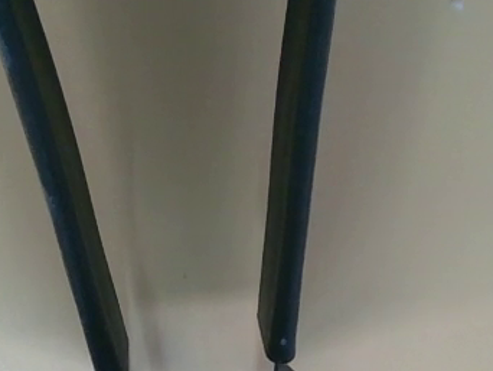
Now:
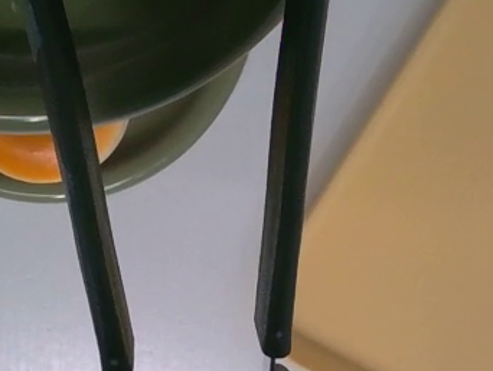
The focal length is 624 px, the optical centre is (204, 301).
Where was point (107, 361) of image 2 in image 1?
on the gripper
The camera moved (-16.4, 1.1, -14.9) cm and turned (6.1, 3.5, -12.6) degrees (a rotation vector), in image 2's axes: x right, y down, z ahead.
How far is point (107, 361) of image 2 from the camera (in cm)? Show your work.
In image 1: it moves with the camera, so can't triangulate
Estimated depth ≈ 13.1 cm
